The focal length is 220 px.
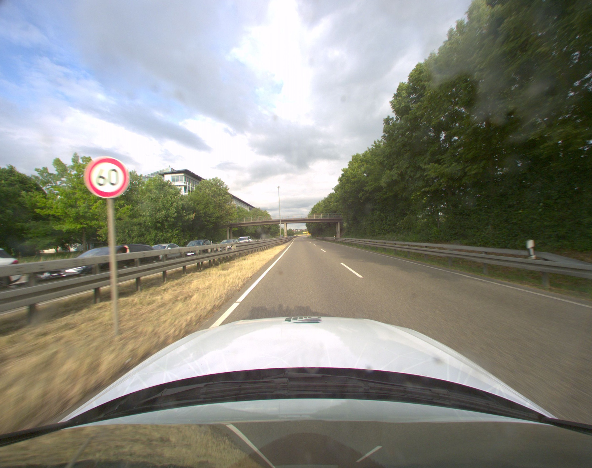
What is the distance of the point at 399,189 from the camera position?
1905cm

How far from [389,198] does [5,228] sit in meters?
46.0

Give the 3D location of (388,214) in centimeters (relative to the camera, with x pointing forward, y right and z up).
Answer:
(2707, 1081, 223)

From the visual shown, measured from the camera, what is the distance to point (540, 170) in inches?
381

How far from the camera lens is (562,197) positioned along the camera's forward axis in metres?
9.02

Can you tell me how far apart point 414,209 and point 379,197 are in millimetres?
7275

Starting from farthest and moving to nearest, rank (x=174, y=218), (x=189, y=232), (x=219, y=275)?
(x=189, y=232)
(x=174, y=218)
(x=219, y=275)

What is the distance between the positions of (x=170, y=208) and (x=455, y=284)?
112 feet

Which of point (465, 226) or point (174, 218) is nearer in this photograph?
point (465, 226)

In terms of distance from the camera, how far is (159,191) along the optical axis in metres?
33.2

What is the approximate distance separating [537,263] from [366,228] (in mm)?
30278

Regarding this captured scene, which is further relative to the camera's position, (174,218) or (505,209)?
(174,218)

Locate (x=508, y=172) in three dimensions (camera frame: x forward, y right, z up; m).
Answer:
(11.21, 10.56, 3.00)

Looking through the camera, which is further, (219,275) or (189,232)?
(189,232)

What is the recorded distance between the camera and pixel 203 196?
1615 inches

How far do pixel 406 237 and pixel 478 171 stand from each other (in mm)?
10904

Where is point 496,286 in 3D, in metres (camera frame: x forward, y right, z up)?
(5.99, 5.31, -1.43)

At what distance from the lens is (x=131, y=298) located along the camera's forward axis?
544 centimetres

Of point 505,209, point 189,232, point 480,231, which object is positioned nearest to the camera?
point 505,209

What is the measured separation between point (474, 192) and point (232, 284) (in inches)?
523

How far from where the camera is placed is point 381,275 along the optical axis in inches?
315

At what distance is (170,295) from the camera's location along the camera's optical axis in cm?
538

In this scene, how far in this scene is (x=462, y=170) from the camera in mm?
13448
